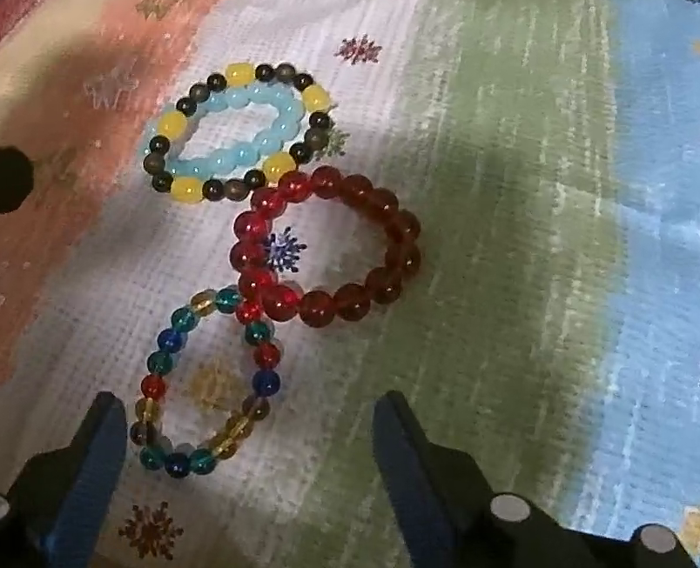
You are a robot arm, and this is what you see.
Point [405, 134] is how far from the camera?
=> 9 inches.
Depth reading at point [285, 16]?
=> 11 inches.
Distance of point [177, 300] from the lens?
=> 8 inches.
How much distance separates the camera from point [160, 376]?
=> 7 inches.
